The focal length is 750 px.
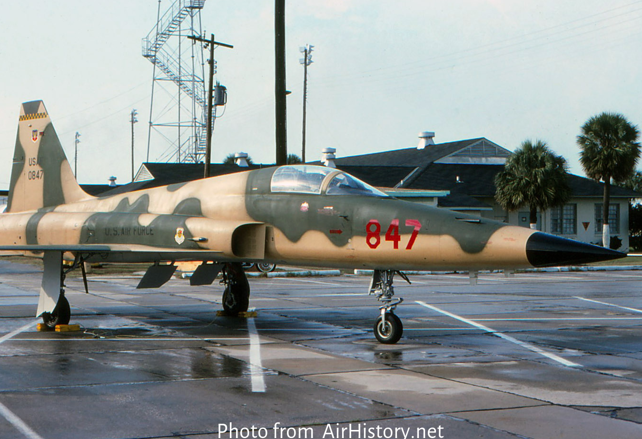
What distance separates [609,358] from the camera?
9.68 m

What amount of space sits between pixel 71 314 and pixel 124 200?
107 inches

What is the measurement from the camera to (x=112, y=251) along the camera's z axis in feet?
40.7

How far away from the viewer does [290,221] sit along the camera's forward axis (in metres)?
11.3

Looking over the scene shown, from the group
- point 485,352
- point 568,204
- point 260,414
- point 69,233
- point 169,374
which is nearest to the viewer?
point 260,414

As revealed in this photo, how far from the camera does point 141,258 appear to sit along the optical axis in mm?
12767

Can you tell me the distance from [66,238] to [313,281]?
12.5m

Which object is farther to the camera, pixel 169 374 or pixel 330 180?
pixel 330 180

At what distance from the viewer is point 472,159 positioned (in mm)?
54266

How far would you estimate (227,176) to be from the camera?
12507mm

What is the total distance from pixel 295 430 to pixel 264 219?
19.5 feet

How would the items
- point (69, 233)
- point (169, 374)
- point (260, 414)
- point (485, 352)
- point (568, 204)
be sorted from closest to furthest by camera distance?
point (260, 414), point (169, 374), point (485, 352), point (69, 233), point (568, 204)

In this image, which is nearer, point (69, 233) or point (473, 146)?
point (69, 233)

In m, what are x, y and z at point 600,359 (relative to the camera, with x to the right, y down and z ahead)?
(3.63, 1.81, 9.64)

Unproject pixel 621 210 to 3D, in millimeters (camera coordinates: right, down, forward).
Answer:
(20999, -649, 52124)

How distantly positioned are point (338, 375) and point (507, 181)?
37.2 meters

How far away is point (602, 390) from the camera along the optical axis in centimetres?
758

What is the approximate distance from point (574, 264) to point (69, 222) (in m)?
8.95

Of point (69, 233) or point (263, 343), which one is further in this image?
point (69, 233)

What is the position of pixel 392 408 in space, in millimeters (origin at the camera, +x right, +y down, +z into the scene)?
(650, 1707, 6749)

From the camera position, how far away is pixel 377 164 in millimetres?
63007

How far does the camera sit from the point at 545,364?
922 centimetres

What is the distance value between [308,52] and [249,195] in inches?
1650
